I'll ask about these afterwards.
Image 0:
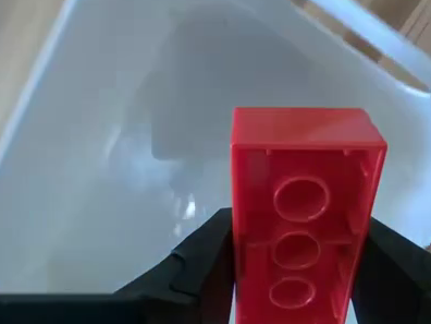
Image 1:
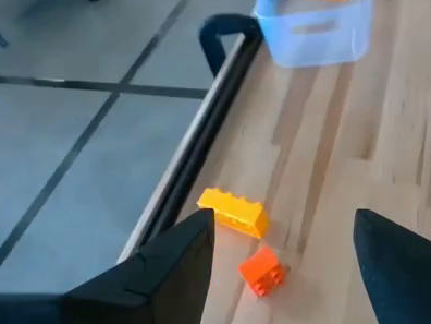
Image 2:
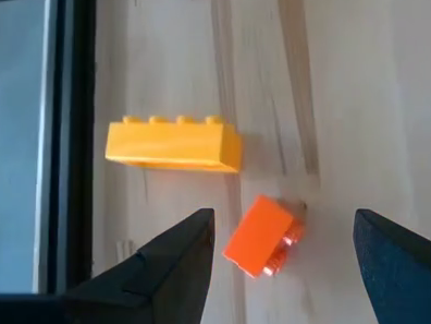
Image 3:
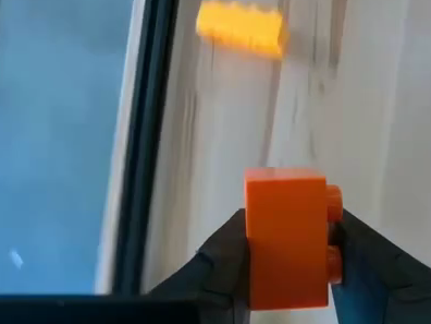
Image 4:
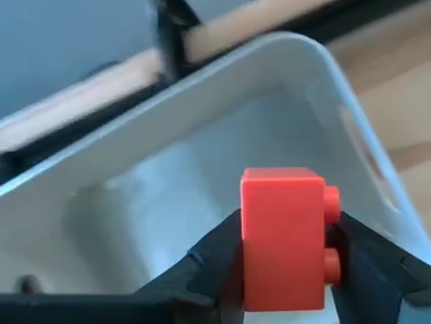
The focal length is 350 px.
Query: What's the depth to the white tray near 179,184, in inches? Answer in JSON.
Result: {"value_in": 9.7}
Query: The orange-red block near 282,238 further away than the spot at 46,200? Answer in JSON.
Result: {"value": false}
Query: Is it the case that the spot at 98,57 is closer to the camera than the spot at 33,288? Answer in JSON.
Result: {"value": false}
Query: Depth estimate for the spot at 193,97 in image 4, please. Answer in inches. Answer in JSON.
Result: {"value_in": 7.2}
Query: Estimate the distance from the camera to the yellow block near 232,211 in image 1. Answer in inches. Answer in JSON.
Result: {"value_in": 12.9}
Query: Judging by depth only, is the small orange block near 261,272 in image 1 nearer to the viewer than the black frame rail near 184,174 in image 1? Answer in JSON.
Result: {"value": true}
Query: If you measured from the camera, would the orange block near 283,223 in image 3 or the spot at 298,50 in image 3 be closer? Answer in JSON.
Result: {"value": "orange block near 283,223 in image 3"}
